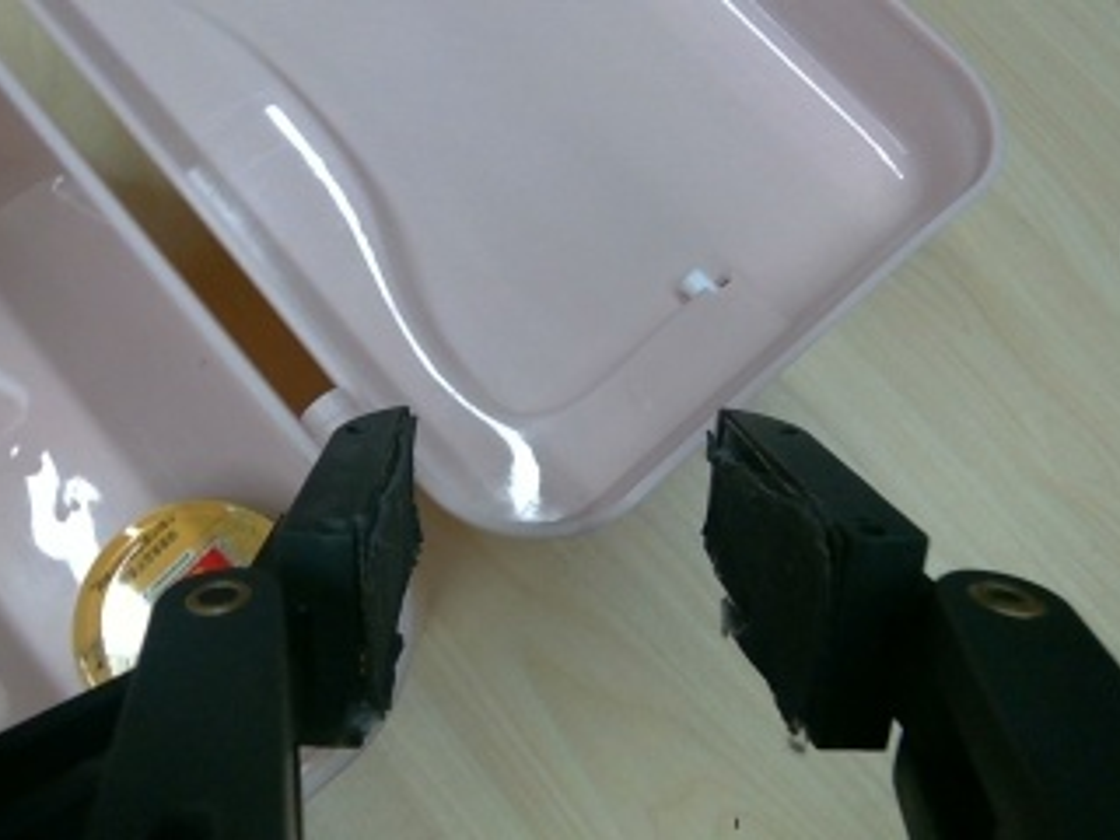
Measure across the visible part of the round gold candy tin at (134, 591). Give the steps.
Real size ≈ 5.8 cm
Edges: (74, 645), (234, 504)
Apparent size = sqrt((234 - 74)^2 + (645 - 504)^2) = 213 px
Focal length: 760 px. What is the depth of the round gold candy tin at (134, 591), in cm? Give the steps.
Depth = focal length * real size / apparent size = 760 * 5.8 / 213 = 20.7 cm
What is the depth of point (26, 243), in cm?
26.0
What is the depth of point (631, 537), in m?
0.248
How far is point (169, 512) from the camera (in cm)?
22.0
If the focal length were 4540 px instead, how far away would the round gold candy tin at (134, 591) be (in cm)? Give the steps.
Depth = focal length * real size / apparent size = 4540 * 5.8 / 213 = 123.6 cm
